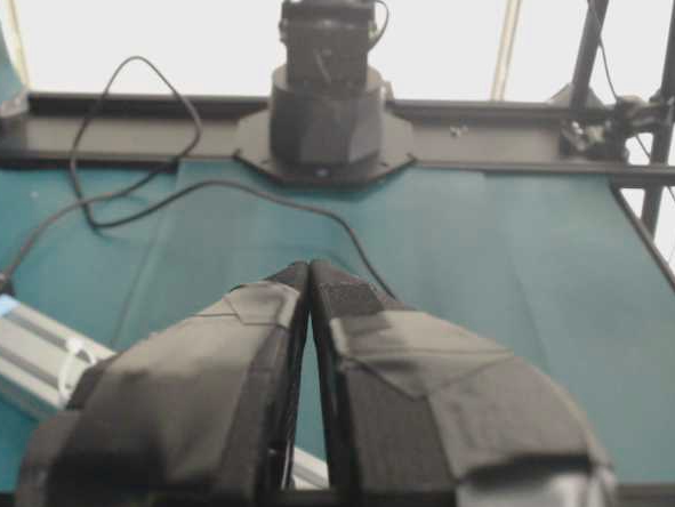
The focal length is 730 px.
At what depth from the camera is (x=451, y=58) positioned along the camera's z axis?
1.475 metres

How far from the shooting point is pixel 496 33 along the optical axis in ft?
4.742

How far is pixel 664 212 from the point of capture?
740 millimetres

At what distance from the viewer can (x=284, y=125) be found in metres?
0.757

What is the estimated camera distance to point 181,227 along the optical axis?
683mm

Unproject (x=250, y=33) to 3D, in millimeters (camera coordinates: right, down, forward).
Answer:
(-170, -430, 1413)

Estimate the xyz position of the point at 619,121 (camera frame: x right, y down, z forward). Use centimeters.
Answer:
(32.8, -15.4, 85.2)

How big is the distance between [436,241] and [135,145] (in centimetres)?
37.1

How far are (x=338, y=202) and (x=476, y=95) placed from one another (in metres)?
0.884

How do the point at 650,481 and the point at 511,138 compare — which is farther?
the point at 511,138

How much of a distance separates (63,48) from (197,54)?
0.882ft

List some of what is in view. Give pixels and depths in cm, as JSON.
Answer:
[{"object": "rail", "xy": [23, 355], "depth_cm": 50.2}]

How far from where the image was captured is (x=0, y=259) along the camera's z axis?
2.078 feet

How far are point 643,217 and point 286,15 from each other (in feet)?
1.335

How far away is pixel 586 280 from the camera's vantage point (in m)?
0.636

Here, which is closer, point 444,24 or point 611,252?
point 611,252

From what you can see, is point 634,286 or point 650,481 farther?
point 634,286

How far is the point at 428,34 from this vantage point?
4.746 feet
